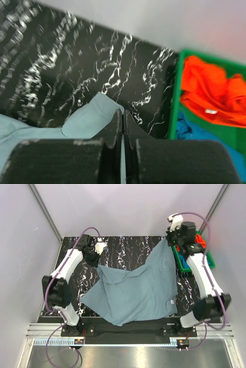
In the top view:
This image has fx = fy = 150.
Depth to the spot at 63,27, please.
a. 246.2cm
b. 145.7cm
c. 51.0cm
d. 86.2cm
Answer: c
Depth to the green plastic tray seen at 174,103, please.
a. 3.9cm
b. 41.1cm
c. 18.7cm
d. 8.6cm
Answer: b
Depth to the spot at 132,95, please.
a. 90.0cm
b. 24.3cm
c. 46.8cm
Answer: c
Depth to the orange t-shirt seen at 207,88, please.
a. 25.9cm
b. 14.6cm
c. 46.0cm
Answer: c
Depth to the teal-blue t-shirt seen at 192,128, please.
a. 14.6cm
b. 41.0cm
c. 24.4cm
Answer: b
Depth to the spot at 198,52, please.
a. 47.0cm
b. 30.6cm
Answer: a
